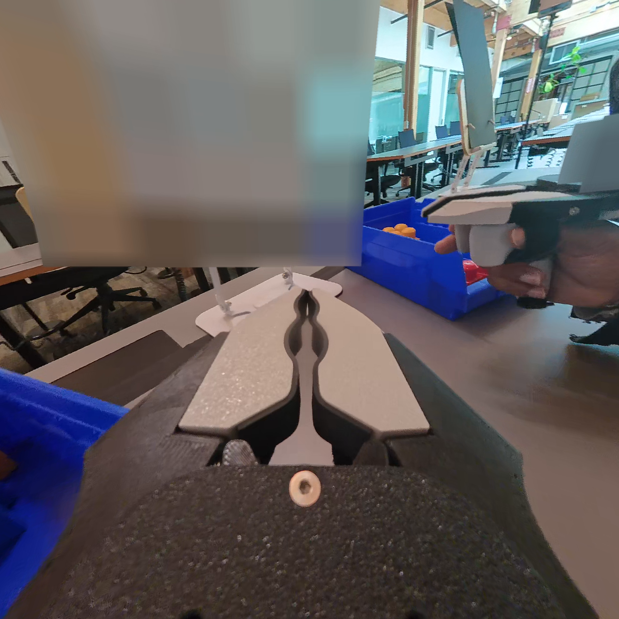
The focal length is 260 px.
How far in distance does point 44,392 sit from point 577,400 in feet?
1.40

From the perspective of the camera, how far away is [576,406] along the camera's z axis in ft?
0.74

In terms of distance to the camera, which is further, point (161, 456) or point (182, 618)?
point (161, 456)

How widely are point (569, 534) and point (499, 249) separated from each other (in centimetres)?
19.6

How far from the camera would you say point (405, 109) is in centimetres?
470.5

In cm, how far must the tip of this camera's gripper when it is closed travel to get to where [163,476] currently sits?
10.4

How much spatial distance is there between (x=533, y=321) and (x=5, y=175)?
652.9 centimetres

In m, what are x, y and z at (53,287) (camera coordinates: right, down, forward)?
(-1.225, -0.104, 1.240)

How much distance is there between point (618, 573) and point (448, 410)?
0.630 feet

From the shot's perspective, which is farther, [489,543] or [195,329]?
[195,329]

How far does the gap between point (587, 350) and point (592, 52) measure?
27.415ft

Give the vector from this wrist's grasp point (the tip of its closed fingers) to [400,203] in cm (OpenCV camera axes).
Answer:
(19.8, -22.0, 42.0)

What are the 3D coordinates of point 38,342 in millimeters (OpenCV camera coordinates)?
(-2011, 246, 1930)

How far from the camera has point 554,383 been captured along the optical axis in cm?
24.7

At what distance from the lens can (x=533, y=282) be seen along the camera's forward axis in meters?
0.23

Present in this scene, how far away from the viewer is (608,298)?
22.5cm

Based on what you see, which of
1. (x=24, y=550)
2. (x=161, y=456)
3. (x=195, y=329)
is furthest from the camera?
(x=195, y=329)

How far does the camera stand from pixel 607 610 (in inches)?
5.21

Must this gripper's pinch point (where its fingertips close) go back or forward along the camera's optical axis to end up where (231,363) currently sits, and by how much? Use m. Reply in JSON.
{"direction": "back", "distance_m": 0.062}

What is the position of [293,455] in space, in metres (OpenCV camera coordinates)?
(-0.013, 0.125, 0.223)

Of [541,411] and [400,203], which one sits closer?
[541,411]

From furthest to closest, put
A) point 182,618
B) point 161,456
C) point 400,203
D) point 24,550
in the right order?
point 400,203 > point 24,550 > point 161,456 > point 182,618

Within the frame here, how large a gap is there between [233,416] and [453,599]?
5.1 cm

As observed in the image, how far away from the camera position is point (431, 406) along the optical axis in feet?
0.23

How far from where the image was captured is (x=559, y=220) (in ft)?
0.62

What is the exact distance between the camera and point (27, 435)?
0.26 m

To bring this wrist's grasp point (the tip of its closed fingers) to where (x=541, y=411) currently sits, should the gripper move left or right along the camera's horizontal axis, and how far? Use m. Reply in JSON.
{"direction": "right", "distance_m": 0.203}
